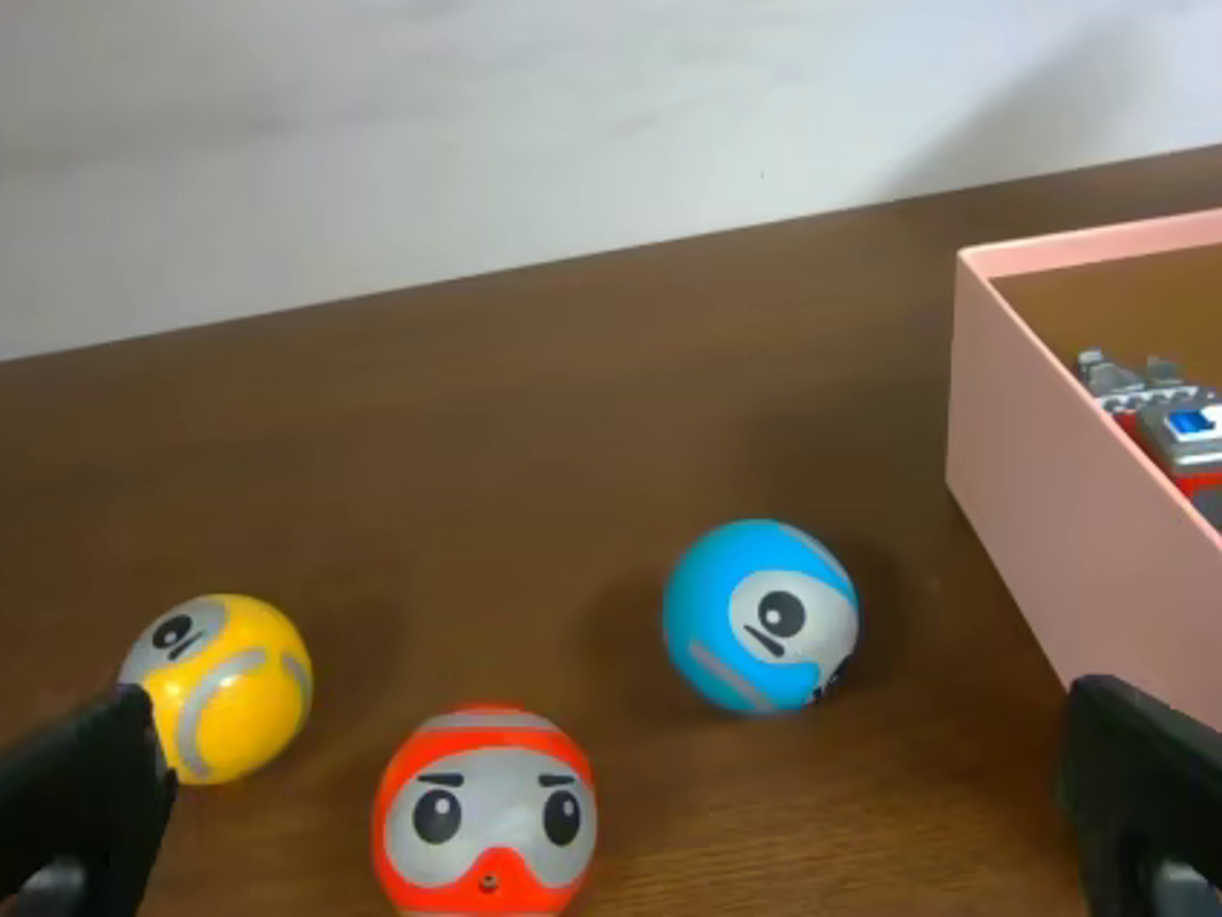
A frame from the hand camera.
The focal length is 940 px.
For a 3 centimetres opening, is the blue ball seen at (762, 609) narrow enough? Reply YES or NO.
NO.

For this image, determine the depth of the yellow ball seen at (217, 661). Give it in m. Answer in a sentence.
Measured from the camera, the yellow ball seen at (217, 661) is 0.276 metres away.

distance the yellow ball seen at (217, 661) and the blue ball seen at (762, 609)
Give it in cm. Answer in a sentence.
Measured point to point, the yellow ball seen at (217, 661) and the blue ball seen at (762, 609) are 16.1 centimetres apart.

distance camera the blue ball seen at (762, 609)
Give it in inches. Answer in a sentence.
The z-distance from the camera to the blue ball seen at (762, 609) is 10.4 inches.

